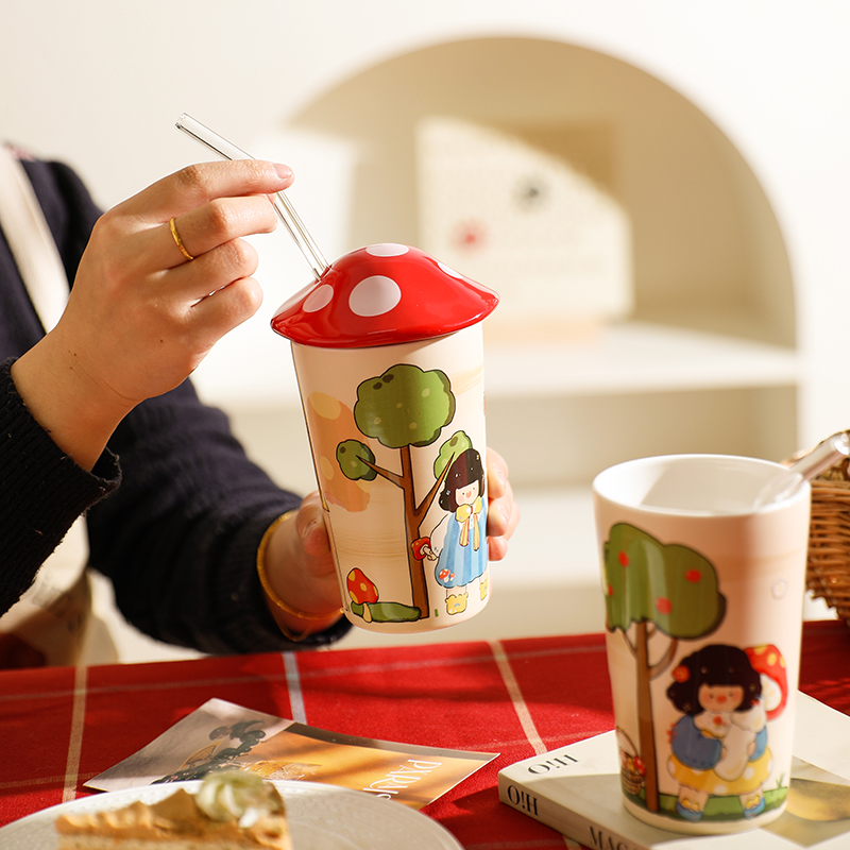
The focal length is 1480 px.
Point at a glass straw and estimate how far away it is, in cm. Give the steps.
Location: (276, 200)
Endpoints: (185, 113), (327, 266)
Apparent size = sqrt((327 - 185)^2 + (266 - 113)^2) = 209 px
True size: about 10.2 cm
Distance = focal length * true size / apparent size = 1480 * 10.2 / 209 = 72.2 cm
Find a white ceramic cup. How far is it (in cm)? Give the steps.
Location: (701, 636)
Endpoints: (695, 455), (711, 831)
Apparent size = sqrt((711 - 695)^2 + (831 - 455)^2) = 376 px
True size: about 14.7 cm
Distance = focal length * true size / apparent size = 1480 * 14.7 / 376 = 57.9 cm
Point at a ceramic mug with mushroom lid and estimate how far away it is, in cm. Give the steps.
Location: (396, 431)
Endpoints: (377, 247), (419, 629)
Apparent size = sqrt((419 - 377)^2 + (629 - 247)^2) = 384 px
True size: about 17.2 cm
Distance = focal length * true size / apparent size = 1480 * 17.2 / 384 = 66.3 cm
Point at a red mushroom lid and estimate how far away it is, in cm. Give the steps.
Location: (383, 301)
Endpoints: (274, 316), (491, 290)
Apparent size = sqrt((491 - 274)^2 + (316 - 290)^2) = 219 px
True size: about 9.6 cm
Distance = focal length * true size / apparent size = 1480 * 9.6 / 219 = 64.9 cm
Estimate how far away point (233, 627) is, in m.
0.97
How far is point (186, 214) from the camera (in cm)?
71.1
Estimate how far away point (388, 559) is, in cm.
67.6
